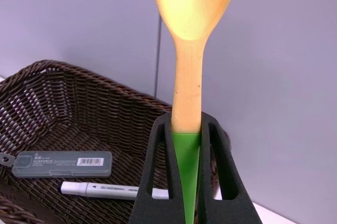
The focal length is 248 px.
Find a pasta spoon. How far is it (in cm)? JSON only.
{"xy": [187, 89], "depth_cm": 9.9}
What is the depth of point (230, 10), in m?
0.210
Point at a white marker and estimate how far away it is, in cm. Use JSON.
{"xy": [106, 191], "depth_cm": 31.1}
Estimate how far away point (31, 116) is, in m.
0.357
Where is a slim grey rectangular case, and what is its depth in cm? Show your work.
Location: (62, 163)
Edge pixels: (1, 164), (111, 164)
Span in pixels = 111 - 1 = 110 px
True span ≈ 14.3 cm
Depth = focal length * true span / span in pixels = 248 * 14.3 / 110 = 32.2 cm
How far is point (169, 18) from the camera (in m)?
0.091
